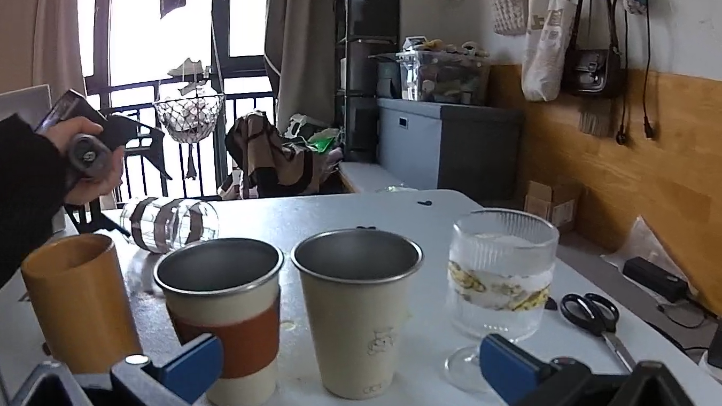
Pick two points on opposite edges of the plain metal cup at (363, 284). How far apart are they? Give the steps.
Actual size ~ 11.4 cm
Edge pixels: (350, 228), (388, 385)
Apparent size = sqrt((388 - 350)**2 + (385 - 228)**2) = 162 px
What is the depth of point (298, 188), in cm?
173.5
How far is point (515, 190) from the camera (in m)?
1.471
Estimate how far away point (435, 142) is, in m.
1.378
